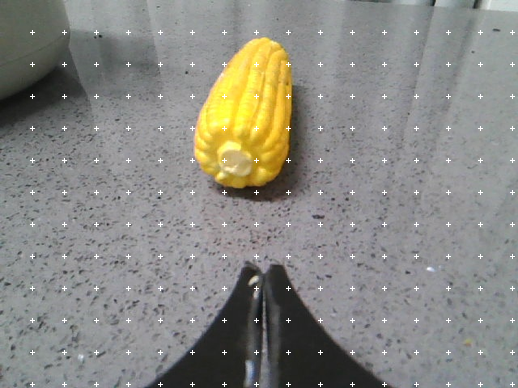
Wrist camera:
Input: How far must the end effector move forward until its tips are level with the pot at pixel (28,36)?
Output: Approx. 201 millimetres
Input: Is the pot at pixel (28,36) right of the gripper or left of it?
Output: Left
